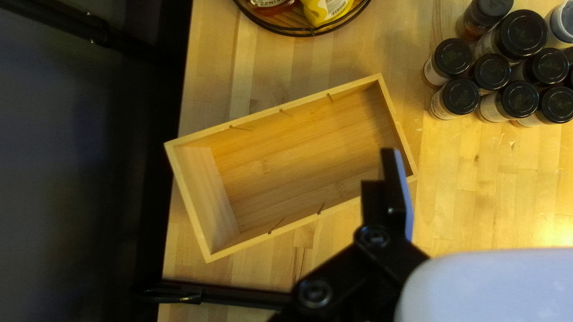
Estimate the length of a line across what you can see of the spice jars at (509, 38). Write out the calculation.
Real span: about 4.9 cm
Opposite edges: (496, 24), (525, 57)
Apparent span = sqrt((525 - 496)^2 + (57 - 24)^2) = 44 px
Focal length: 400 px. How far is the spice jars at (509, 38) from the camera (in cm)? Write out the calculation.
Depth = focal length * real span / apparent span = 400 * 4.9 / 44 = 44.5 cm
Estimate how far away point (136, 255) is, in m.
0.746
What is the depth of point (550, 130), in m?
0.570
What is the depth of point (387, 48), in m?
0.582
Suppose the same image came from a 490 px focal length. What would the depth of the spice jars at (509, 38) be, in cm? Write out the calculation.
Depth = focal length * real span / apparent span = 490 * 4.9 / 44 = 54.6 cm
